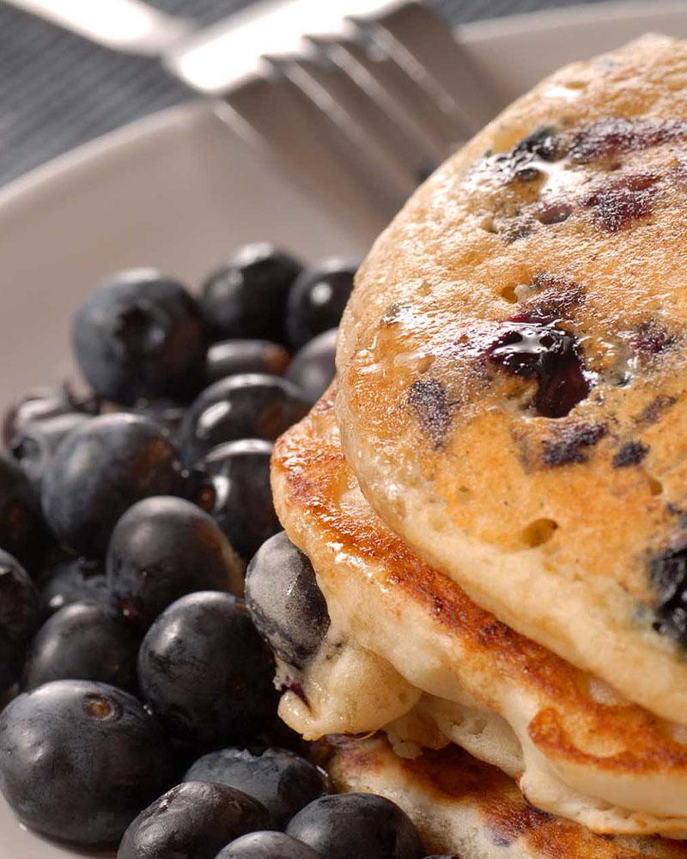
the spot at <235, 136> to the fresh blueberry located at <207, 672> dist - 99 mm
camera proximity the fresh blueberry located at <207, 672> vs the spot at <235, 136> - The fresh blueberry located at <207, 672>
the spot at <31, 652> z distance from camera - 176 mm
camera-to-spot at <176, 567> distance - 177 mm
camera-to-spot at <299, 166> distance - 237 mm
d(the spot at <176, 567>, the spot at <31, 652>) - 16 mm
